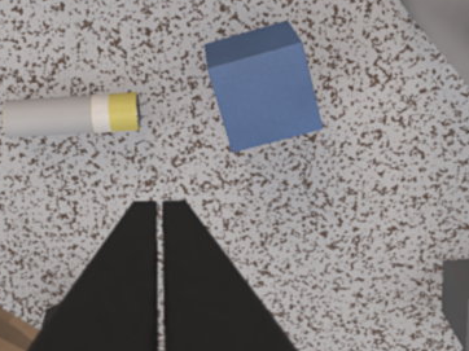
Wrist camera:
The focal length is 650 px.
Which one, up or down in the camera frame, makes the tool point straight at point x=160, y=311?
down

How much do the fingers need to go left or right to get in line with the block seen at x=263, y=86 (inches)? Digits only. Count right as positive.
1.3

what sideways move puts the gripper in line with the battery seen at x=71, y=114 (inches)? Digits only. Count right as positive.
-1.2

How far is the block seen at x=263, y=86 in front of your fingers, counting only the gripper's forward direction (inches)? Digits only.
3.8

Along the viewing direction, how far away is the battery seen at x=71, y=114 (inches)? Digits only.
9.3

